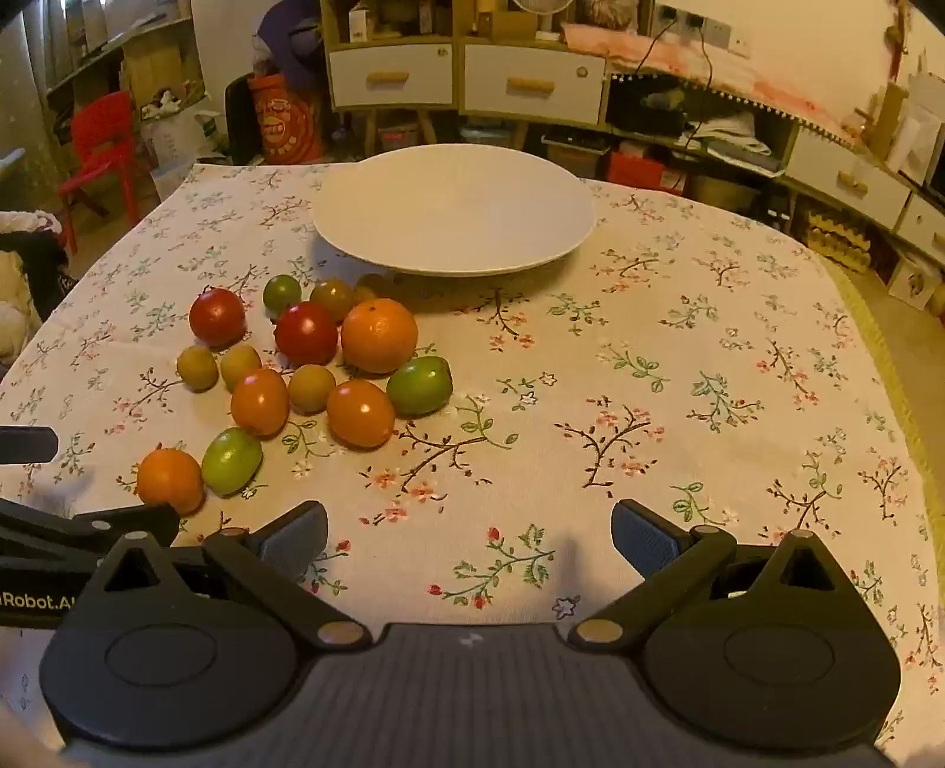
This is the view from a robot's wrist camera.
Distance of the red tomato at 218,315 from the lens? In inches, please.
Answer: around 10 in
The red tomato at 218,315 from the orange tomato at 260,398, distance? In inches, please.
Answer: around 3 in
So how far away from us is the green fruit at 421,385 in this picture? In inches, please.
Answer: around 8 in
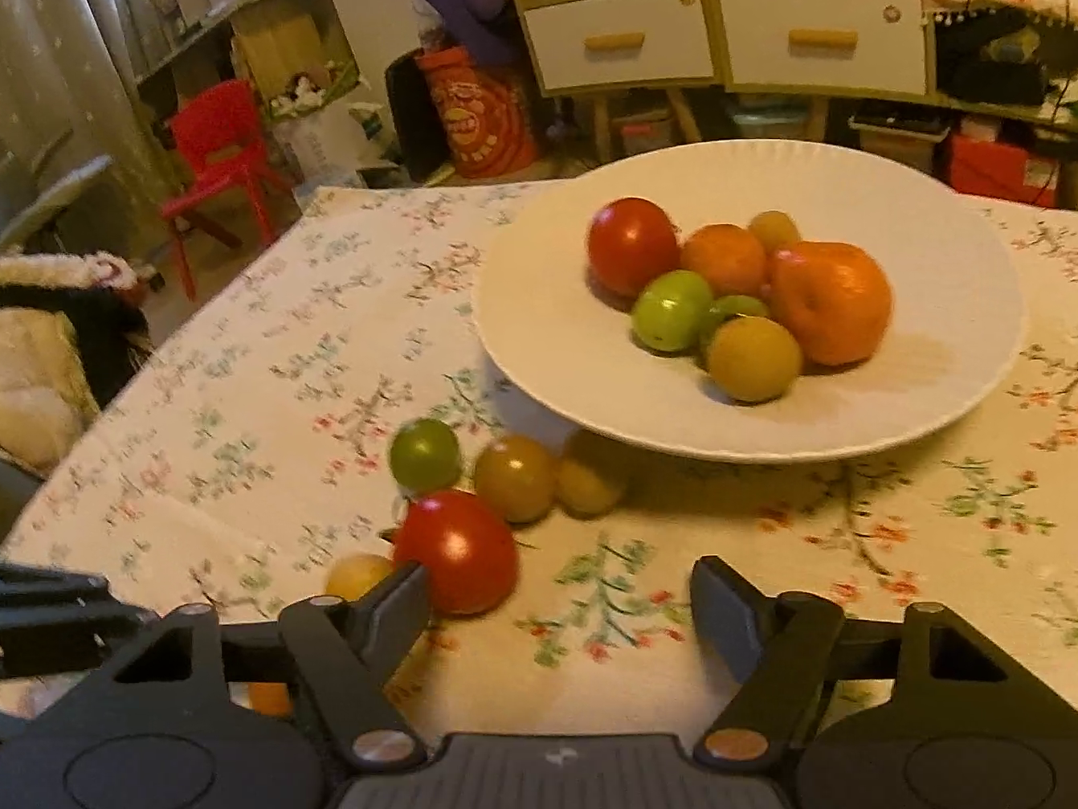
Distance of the wide white fluted plate from the lens? In inches, please.
Answer: around 8 in
The red tomato at 449,533 from the small round yellow fruit at 753,359, distance? In inches, please.
Answer: around 4 in
So how far away from us is the red tomato at 449,533 in this picture? In inches, please.
Answer: around 6 in
